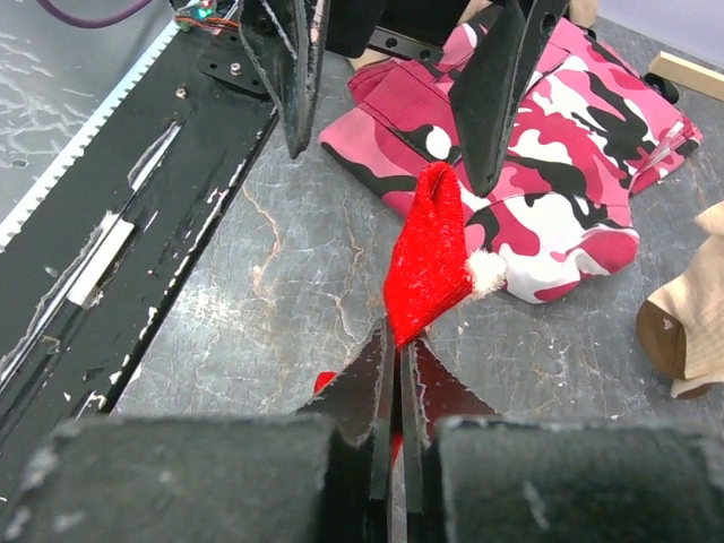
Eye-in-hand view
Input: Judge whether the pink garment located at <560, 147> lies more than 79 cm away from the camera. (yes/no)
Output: no
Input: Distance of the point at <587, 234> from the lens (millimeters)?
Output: 394
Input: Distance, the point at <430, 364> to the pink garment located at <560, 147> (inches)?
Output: 15
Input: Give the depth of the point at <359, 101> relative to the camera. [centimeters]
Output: 44
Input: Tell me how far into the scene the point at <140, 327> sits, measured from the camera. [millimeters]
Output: 356
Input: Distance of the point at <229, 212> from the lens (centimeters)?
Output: 40
